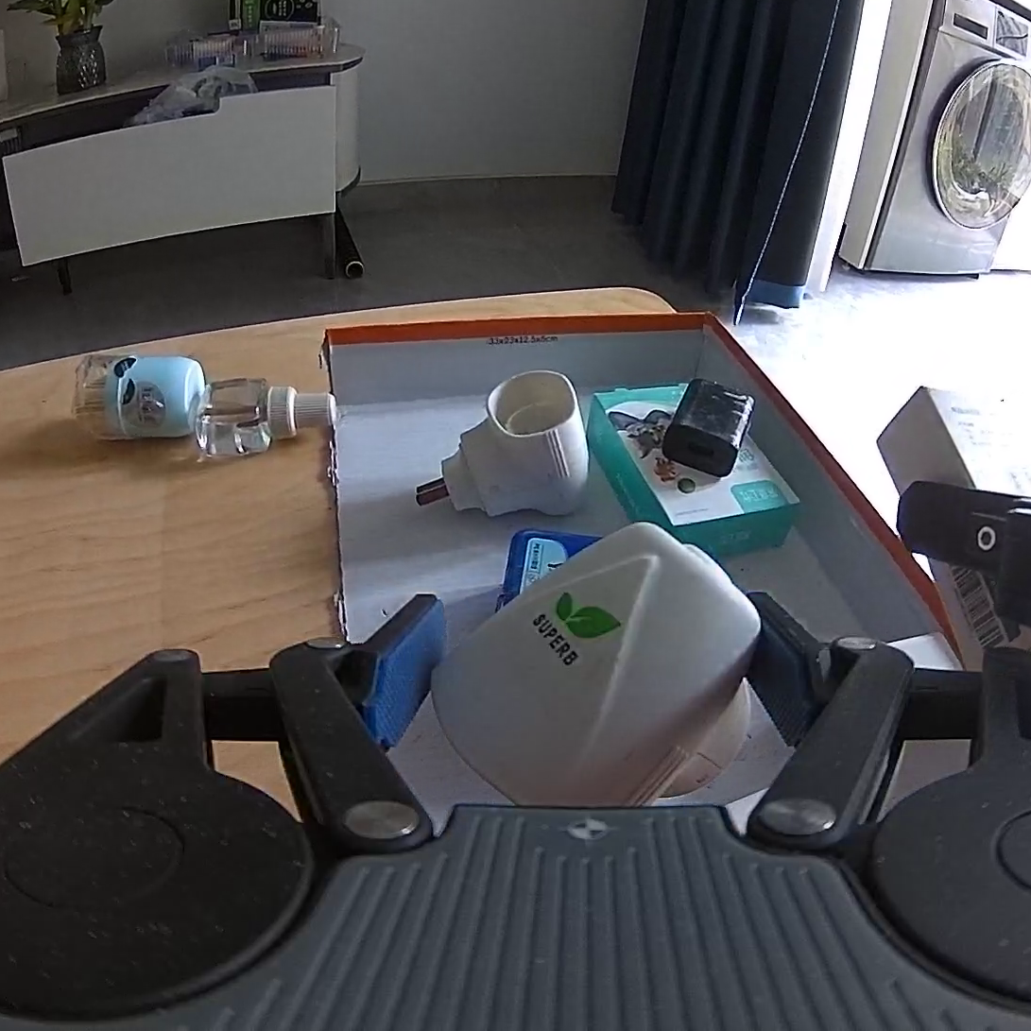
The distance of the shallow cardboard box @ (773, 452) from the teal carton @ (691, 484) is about 7 centimeters.
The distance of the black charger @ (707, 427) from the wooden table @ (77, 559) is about 30 centimeters.
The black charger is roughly 3 centimeters across.
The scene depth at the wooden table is 26 centimeters.
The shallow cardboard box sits 35 centimeters from the camera.
